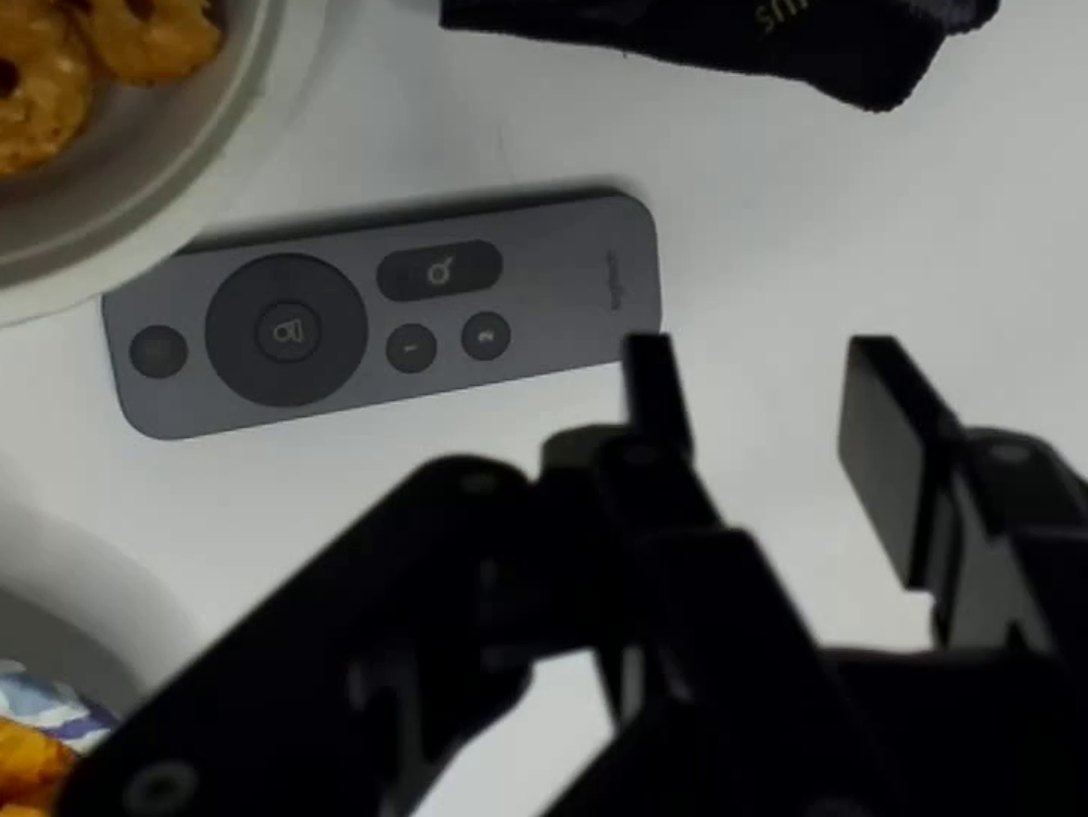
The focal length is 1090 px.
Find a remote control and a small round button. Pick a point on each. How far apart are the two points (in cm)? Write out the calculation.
Remote control: pixel (276, 330), depth ≈ 27.1 cm
Small round button: pixel (409, 345), depth ≈ 28.1 cm
Gap in the image plane ≈ 3.2 cm
Depth gap = 28.1 − 27.1 = 1.0 cm
Total distance = √(gap in the image plane² + depth gap²) = √(3.2² + 1.0²) = 3.4 cm
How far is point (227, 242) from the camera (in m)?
0.268
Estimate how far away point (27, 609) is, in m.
0.273
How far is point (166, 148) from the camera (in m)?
0.220
